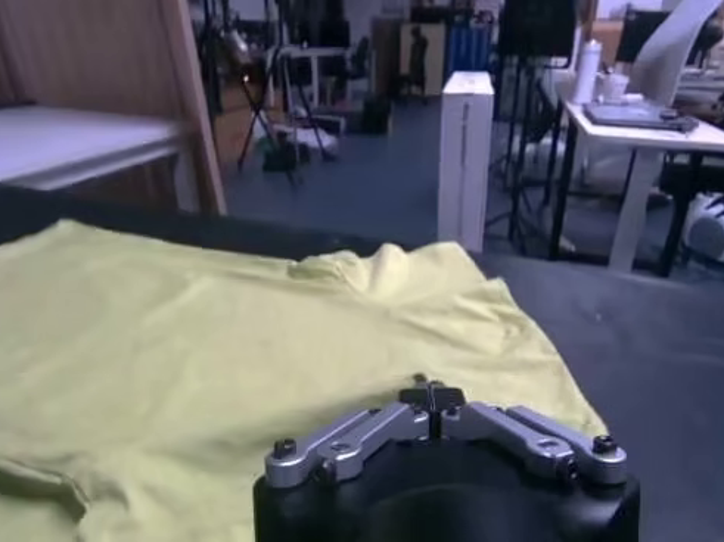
I want to know how far the green cloth at (196, 338) is from the camera. (Unit: inches) 15.3 in.
Need to know if pixel (344, 274) is further from the camera than pixel (323, 202). Reply YES or NO. NO.
Which is the closer of the two, pixel (6, 414) or pixel (19, 65)? Pixel (6, 414).
Along the viewing direction, how far away is pixel (618, 327)? (Unit: inches) 15.4 in.
Of pixel (497, 208) and pixel (319, 149), which sits deeper in the scene? Pixel (319, 149).
Between pixel (344, 274) and the green cloth at (196, 338), how far is it? (Unit: inches) 5.8 in.
